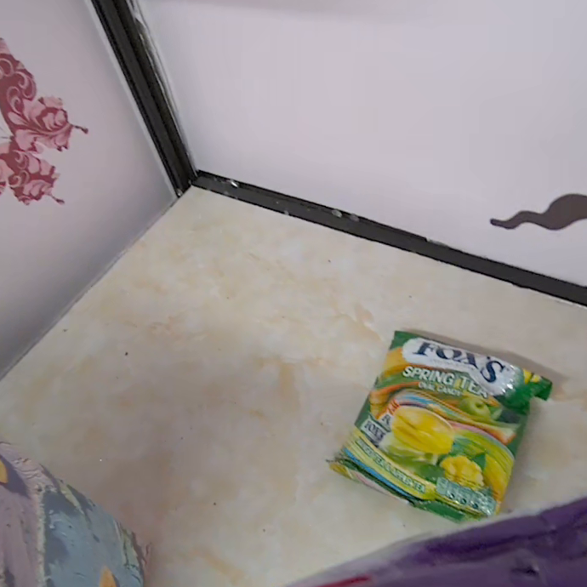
<question>Please say which way the green-yellow packet must be moved horizontally for it to be centred in this photo.
A: left B: right</question>
<answer>A</answer>
<question>With fingers that open to 6 cm, is the green-yellow packet narrow enough for the gripper to close around it?
A: Yes B: No</question>
<answer>B</answer>
